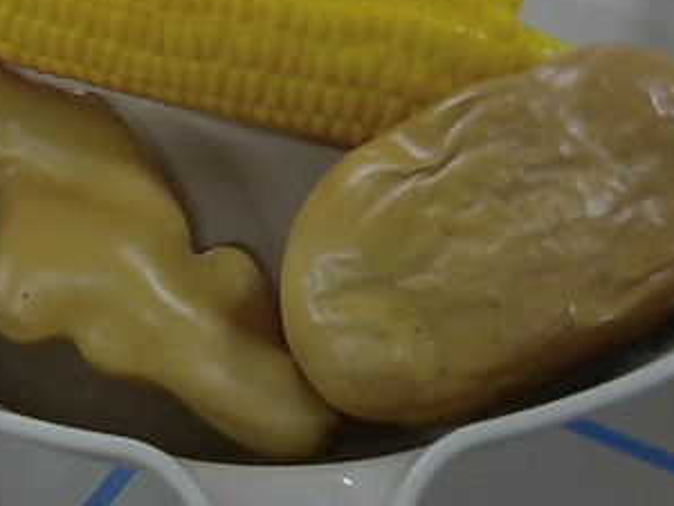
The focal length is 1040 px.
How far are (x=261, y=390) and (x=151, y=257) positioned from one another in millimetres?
32

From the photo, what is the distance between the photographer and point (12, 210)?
0.191m

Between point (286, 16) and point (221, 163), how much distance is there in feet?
0.131

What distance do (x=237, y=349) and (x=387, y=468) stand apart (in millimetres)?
43

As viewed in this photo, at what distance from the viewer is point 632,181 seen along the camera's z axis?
0.592ft

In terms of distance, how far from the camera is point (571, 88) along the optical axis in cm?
18.6

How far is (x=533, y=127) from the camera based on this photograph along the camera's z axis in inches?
7.21

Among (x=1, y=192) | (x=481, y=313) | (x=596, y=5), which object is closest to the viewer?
(x=481, y=313)

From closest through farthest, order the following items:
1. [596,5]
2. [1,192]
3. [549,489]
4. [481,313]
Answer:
1. [481,313]
2. [1,192]
3. [596,5]
4. [549,489]

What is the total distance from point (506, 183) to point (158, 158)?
3.04 inches

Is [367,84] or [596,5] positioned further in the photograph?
[596,5]

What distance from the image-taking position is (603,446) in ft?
1.567

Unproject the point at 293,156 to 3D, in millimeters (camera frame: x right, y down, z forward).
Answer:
(-9, -20, 219)

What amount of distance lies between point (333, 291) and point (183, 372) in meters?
0.031

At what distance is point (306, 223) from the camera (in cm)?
18.1

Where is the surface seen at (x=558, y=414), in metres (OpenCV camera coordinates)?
(0.033, 0.024, 0.158)

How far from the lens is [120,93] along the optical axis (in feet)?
0.729

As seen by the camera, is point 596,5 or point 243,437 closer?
point 243,437

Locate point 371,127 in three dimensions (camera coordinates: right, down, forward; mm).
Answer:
(6, -24, 200)

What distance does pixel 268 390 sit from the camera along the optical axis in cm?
18.1

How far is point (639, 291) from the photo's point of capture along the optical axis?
17.5 cm

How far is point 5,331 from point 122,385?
0.024 metres
